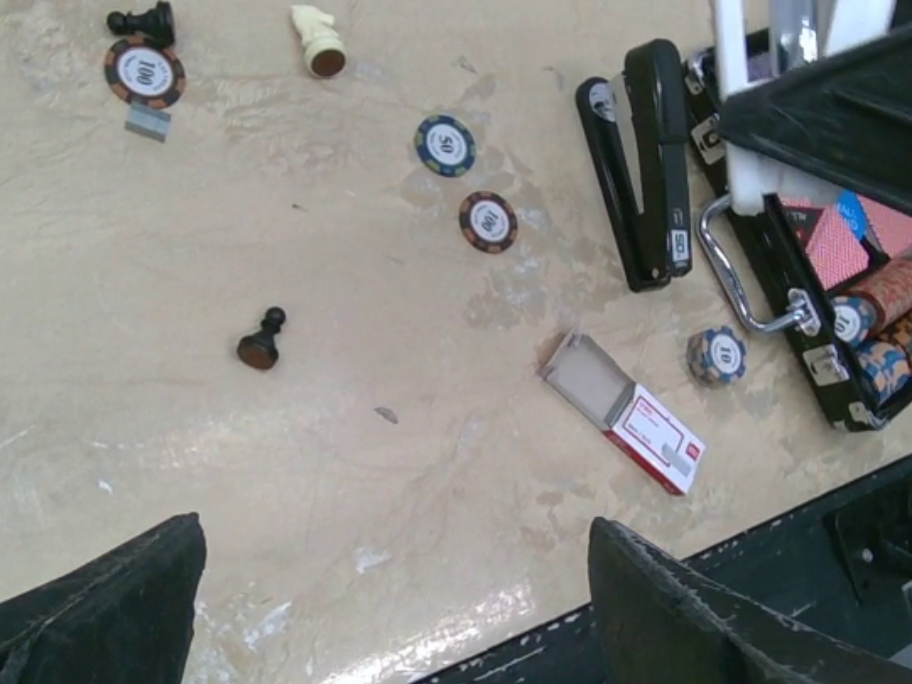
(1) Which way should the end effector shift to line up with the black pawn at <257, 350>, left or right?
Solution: Left, judging by the image.
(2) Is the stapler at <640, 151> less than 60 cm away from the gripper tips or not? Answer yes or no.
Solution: Yes
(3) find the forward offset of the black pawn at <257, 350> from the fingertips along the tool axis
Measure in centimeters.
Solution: I'd say 18.4 cm.
